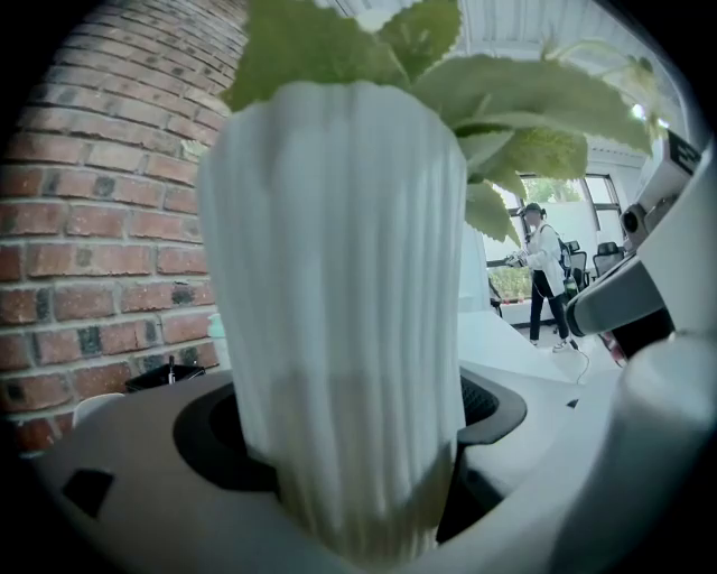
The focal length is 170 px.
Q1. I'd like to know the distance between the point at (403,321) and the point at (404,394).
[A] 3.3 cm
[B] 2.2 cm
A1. A

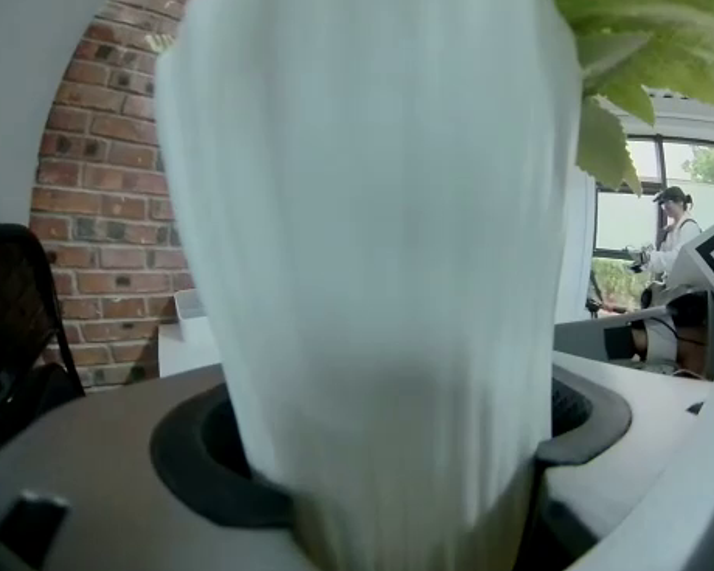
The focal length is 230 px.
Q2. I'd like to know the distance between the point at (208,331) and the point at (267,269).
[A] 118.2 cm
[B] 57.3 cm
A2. B

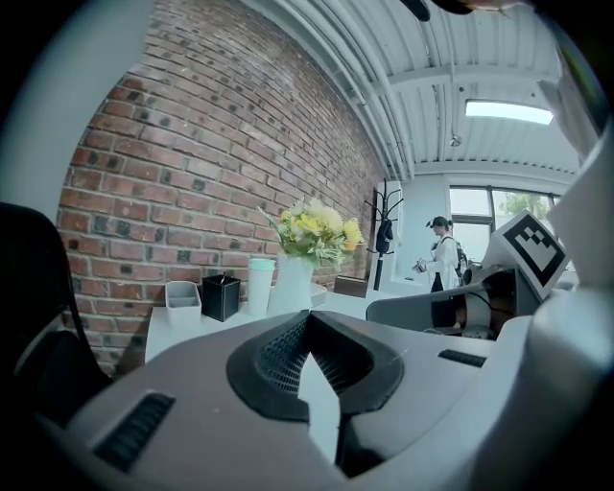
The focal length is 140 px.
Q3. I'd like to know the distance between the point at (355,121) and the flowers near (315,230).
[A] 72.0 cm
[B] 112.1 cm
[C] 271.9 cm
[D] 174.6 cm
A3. D

